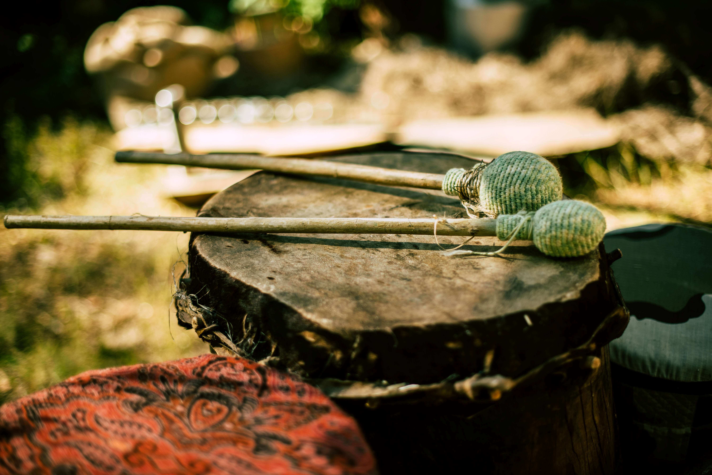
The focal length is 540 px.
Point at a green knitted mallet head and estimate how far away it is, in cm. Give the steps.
Position in the image: (508, 184)
Endpoints: (442, 188), (560, 180)
Size in pixels = √((560 − 442)² + (188 − 180)²) = 118 px
Actual size ≈ 8.0 cm
Depth = focal length × actual size / size in pixels = 540 × 8.0 / 118 = 36.6 cm
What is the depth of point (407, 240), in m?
0.383
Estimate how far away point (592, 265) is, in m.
0.324
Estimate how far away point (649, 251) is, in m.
0.501
